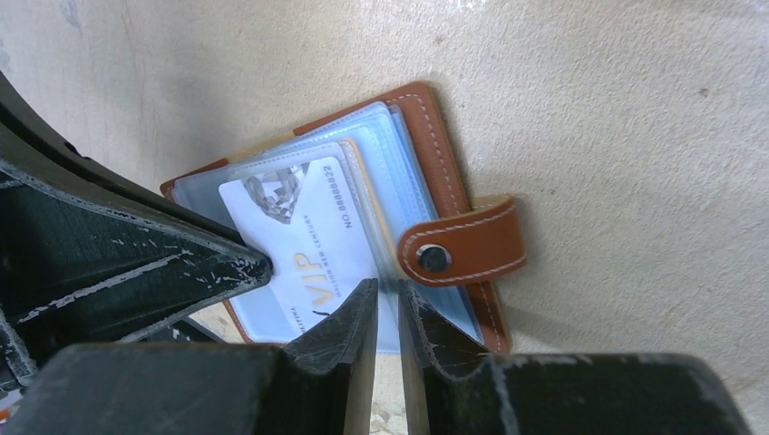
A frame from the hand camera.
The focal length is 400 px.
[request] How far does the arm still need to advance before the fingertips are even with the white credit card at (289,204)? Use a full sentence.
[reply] The forward offset of the white credit card at (289,204) from the gripper's fingertips along the gripper's pointing direction is 28 mm.
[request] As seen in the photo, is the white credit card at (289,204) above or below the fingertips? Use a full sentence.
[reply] The white credit card at (289,204) appears above the fingertips in the photo.
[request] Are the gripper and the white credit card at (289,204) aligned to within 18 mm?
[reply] No
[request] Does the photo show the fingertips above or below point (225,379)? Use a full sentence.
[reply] The fingertips appear above point (225,379) in the photo.
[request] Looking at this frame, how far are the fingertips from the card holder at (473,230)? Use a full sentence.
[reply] The distance separating the card holder at (473,230) from the fingertips is 45 mm.
